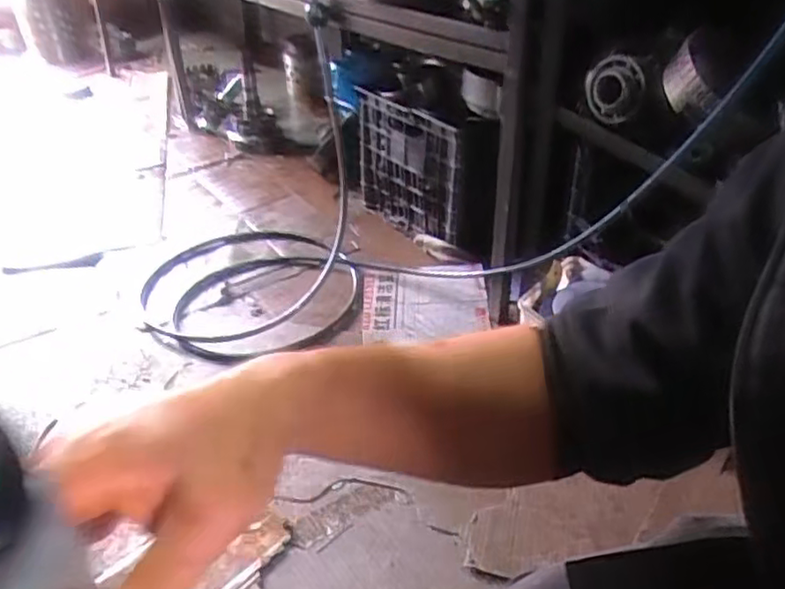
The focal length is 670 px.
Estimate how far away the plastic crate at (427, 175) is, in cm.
131.5
